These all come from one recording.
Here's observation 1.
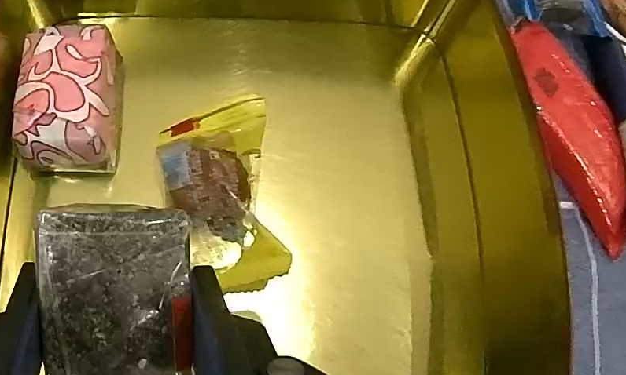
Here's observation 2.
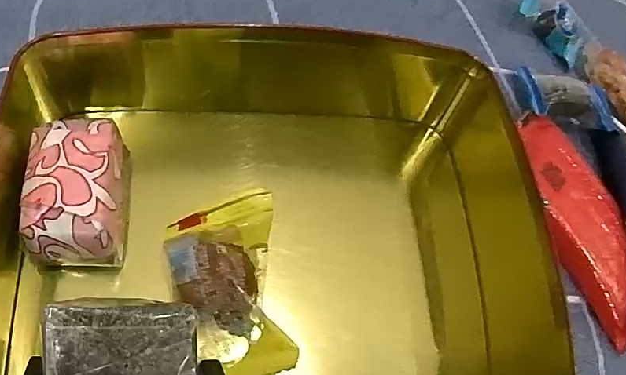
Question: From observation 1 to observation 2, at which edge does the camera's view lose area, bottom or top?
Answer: Bottom.

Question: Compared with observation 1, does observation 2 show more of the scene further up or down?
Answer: Up.

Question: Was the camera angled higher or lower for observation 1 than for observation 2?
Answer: Lower.

